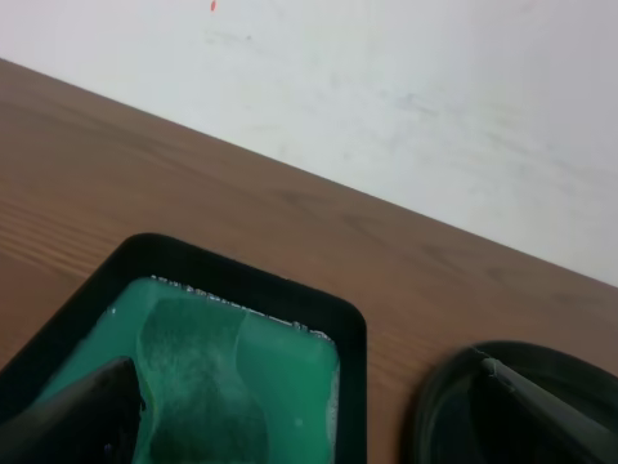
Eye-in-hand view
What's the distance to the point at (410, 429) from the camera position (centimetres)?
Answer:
~29.7 centimetres.
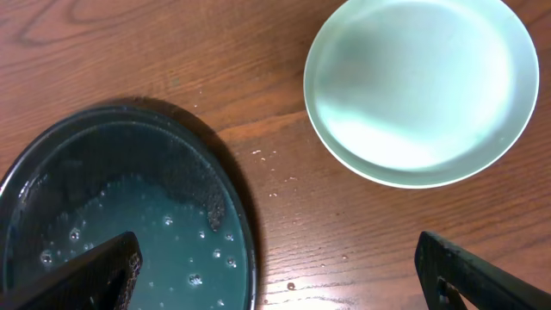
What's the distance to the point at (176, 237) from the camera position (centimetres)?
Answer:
~30.5 centimetres.
